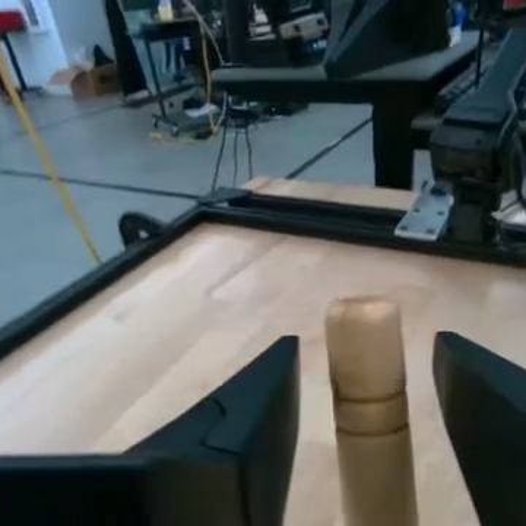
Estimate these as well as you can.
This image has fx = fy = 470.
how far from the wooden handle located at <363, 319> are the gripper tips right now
Approx. 1.2 cm.
